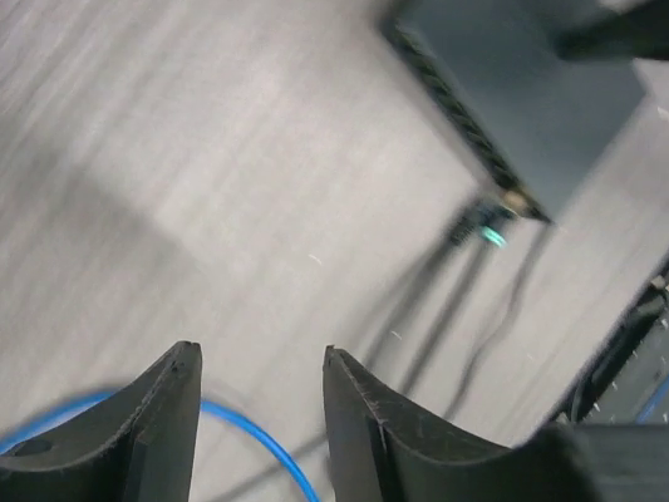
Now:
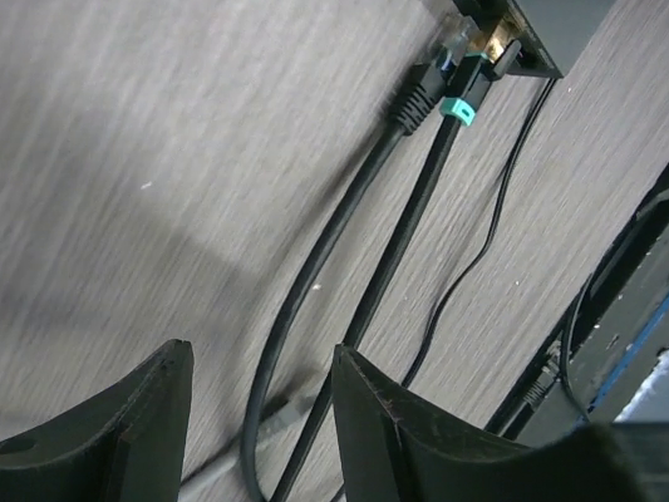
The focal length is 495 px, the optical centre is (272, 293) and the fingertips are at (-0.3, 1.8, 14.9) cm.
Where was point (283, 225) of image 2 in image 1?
[377, 294]
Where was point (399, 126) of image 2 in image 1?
[454, 241]
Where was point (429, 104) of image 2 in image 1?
[472, 230]
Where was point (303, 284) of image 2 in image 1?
[382, 336]
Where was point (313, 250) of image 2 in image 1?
[393, 311]
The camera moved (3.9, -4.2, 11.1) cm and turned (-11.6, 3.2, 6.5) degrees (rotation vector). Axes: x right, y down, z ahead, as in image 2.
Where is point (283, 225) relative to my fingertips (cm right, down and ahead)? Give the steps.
In image 1: (377, 294)
Lens distortion: small
Without the rotation = (377, 294) rotated by (11.6, -3.2, -6.5) degrees = (344, 183)
Disparity in x = 344 - 283 = 61 px
Pixels from centre = 344 - 272 = 72 px
Depth = (focal length * move right - pixels from centre * move ahead) / disparity = (495 * 3.9 - 72 * 11.1) / 61 = (1930.5 - 799.2) / 61 = 1131.3 / 61 = 18.5 cm
Right of the camera = (x - centre x) * depth / focal length = (283 - 272) * 18.5 / 495 = 0.4 cm
Down from the camera = (y - centre y) * depth / focal length = (225 - 293) * 18.5 / 495 = -2.5 cm
Offset = (right, down, depth) - fingertips = (0.4, -2.5, 18.5) - (-0.3, 1.8, 14.9) = (0.7, -4.3, 3.6) cm
Between the fingers? no
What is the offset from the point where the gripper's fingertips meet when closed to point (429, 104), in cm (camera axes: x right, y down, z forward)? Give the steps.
In image 1: (472, 230)
Lens distortion: small
Without the rotation = (472, 230) rotated by (11.6, -3.2, -6.5) degrees = (436, 105)
Disparity in x = 436 - 429 = 7 px, too small to triangulate
Depth by eye ~ 17.5 cm
Right of the camera = (x - centre x) * depth / focal length = (429 - 272) * 17.5 / 495 = 5.6 cm
Down from the camera = (y - centre y) * depth / focal length = (104 - 293) * 17.5 / 495 = -6.7 cm
Offset = (right, down, depth) - fingertips = (5.6, -6.7, 17.5) - (-0.3, 1.8, 14.9) = (5.9, -8.5, 2.6) cm
Between the fingers? no
